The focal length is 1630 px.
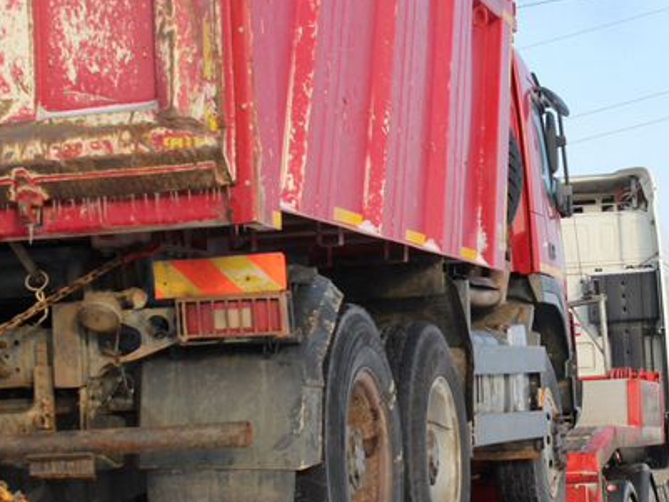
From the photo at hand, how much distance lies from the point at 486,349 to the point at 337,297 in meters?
2.56

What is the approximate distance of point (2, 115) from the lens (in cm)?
545

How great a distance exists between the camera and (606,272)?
15610 millimetres

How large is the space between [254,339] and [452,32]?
2.84 meters

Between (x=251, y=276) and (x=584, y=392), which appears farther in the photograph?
(x=584, y=392)

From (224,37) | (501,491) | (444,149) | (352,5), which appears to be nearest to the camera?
(224,37)

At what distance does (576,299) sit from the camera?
614 inches

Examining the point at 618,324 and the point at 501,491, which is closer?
the point at 501,491

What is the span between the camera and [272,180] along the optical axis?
5.42m

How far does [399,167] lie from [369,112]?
15.6 inches

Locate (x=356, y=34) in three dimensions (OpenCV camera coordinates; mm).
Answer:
(89, -885, 6677)

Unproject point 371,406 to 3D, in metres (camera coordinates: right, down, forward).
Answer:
(0.15, 0.63, 6.60)

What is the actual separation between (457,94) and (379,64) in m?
1.25

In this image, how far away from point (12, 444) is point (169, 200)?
1010 millimetres

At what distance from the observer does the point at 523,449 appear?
957cm

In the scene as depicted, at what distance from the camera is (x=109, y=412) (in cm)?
595

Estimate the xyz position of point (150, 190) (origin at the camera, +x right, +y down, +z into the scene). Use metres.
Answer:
(-0.59, -0.19, 5.34)

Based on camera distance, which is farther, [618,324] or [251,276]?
[618,324]

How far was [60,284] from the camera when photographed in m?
5.99

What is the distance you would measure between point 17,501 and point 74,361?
33.7 inches

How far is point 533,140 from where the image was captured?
33.8 ft

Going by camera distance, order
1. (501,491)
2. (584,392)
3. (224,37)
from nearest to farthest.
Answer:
(224,37) < (501,491) < (584,392)

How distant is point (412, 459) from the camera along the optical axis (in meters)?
7.00
